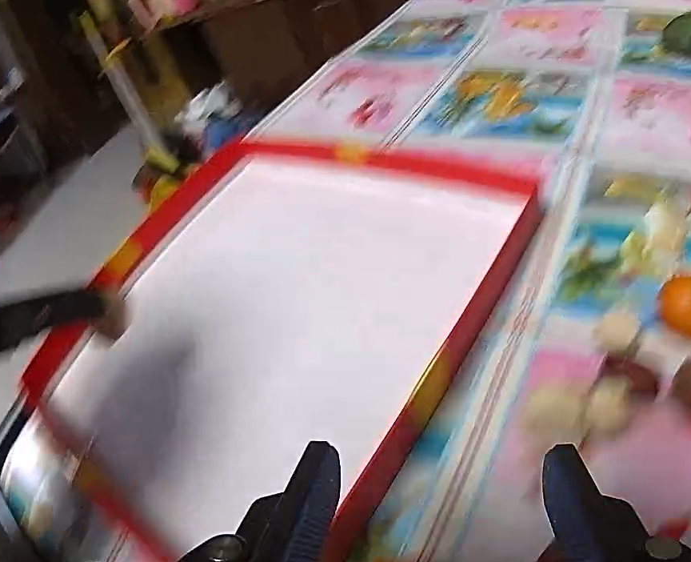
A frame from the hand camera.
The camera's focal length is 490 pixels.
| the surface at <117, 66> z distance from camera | 69.2 in. |
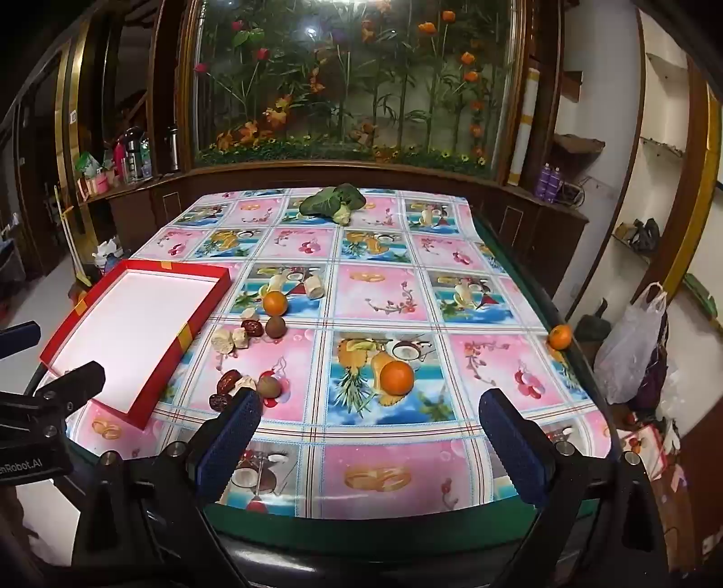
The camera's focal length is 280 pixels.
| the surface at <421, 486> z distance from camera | 7.6 in. |
